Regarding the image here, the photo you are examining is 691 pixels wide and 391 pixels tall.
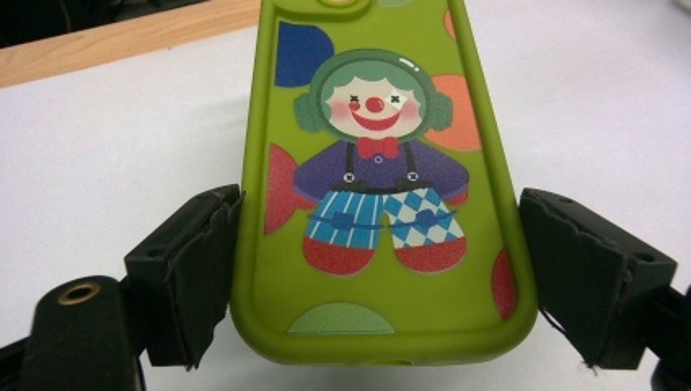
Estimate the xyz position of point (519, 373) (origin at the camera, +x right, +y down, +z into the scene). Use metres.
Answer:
(0.070, 0.072, 0.142)

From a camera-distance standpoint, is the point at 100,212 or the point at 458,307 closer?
the point at 458,307

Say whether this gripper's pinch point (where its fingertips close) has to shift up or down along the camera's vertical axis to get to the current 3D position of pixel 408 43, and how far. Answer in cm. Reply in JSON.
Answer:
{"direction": "up", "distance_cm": 5.7}

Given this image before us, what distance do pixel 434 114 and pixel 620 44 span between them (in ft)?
0.790

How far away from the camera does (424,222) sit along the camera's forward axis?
8.8 cm

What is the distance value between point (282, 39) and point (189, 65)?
18.1 centimetres

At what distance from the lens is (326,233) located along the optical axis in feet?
0.284

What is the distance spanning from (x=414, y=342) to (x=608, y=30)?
0.974 feet

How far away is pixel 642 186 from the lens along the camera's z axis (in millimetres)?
186

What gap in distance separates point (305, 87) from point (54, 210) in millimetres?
180

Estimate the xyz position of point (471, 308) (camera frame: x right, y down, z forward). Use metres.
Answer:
(0.030, 0.027, 0.083)

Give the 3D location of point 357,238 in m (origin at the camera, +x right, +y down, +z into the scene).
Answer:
(0.003, 0.010, 0.086)

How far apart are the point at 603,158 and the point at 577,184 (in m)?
0.026

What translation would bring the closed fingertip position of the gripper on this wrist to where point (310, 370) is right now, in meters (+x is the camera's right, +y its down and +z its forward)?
(-0.024, 0.065, 0.033)

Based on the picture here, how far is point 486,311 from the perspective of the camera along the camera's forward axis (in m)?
0.083

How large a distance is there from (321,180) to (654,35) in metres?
0.300

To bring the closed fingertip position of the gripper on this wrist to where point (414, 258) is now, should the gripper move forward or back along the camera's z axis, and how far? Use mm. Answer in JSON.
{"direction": "back", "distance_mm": 28}

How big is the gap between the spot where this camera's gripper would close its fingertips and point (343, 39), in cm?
5.9

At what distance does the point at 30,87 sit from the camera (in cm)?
25.6

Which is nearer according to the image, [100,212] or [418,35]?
[418,35]

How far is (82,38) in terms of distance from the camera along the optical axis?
0.320 metres

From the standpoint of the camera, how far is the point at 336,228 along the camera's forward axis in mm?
87

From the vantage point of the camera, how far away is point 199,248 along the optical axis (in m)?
0.069

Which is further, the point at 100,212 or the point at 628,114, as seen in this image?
the point at 628,114

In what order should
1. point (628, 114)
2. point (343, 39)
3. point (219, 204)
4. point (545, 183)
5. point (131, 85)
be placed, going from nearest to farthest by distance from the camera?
point (219, 204)
point (343, 39)
point (545, 183)
point (628, 114)
point (131, 85)

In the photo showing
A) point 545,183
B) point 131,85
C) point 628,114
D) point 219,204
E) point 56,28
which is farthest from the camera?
point 56,28

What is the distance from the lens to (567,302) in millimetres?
71
